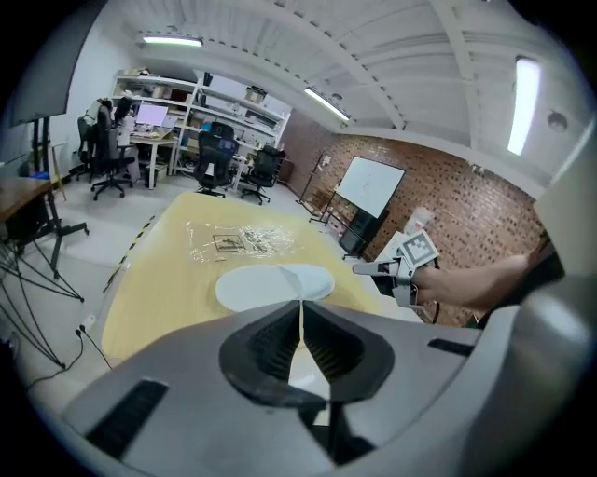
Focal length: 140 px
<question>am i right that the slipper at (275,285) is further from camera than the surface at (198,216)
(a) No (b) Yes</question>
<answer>(a)</answer>
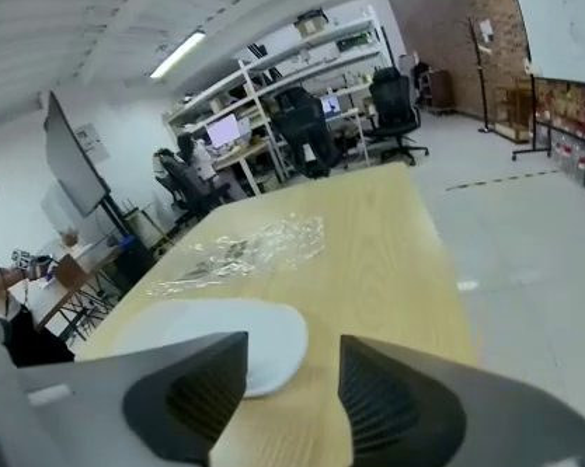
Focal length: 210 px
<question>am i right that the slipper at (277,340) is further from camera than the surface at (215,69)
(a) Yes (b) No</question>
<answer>(b)</answer>
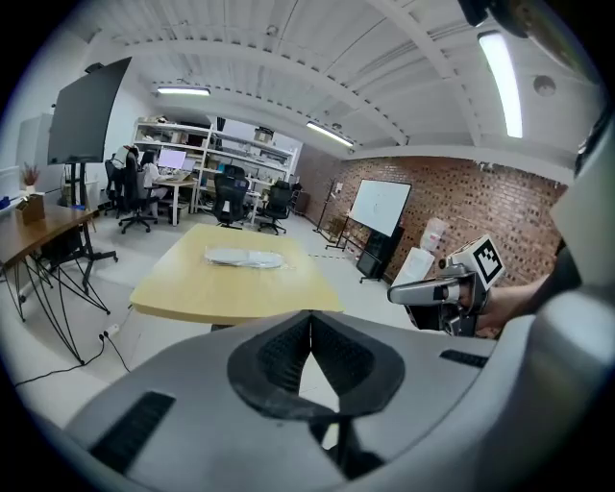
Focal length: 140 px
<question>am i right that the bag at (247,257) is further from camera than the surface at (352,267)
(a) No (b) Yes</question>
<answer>(a)</answer>
